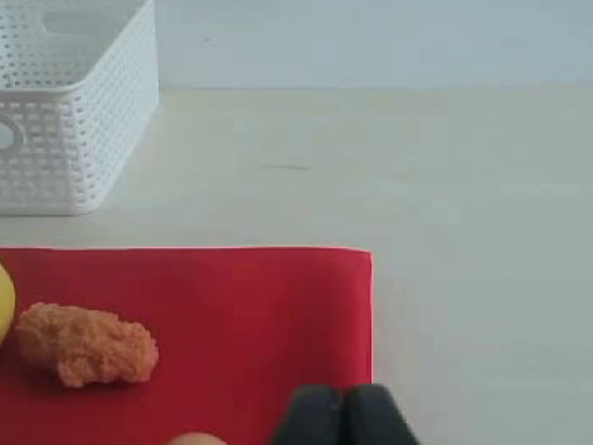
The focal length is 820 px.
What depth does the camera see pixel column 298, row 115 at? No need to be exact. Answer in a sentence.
Pixel column 298, row 115 appears at a camera distance of 64 cm.
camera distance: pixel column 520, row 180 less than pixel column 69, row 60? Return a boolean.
True
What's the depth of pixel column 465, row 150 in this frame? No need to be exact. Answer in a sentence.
The camera sees pixel column 465, row 150 at a depth of 59 cm.
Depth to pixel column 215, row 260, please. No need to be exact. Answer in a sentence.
The camera sees pixel column 215, row 260 at a depth of 45 cm.
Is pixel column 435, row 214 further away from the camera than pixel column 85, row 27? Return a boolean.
False
